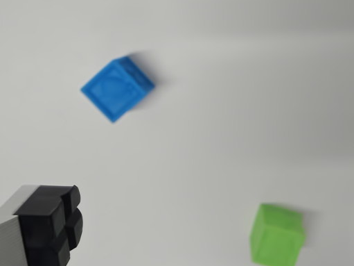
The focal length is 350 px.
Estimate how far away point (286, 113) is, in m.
0.46
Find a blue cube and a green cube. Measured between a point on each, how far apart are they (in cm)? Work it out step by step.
Blue cube: at (116, 89), depth ≈ 40.6 cm
Green cube: at (277, 237), depth ≈ 43.4 cm
Difference in the image plane ≈ 26.2 cm
Depth difference = 43.4 - 40.6 = 2.8 cm
Straight-line distance = √(difference in the image plane² + depth difference²) = √(26.2² + 2.8²) = 26.3 cm
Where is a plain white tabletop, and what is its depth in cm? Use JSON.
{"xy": [291, 75], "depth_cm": 44.7}
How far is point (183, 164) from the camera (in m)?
0.47
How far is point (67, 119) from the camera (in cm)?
46.5
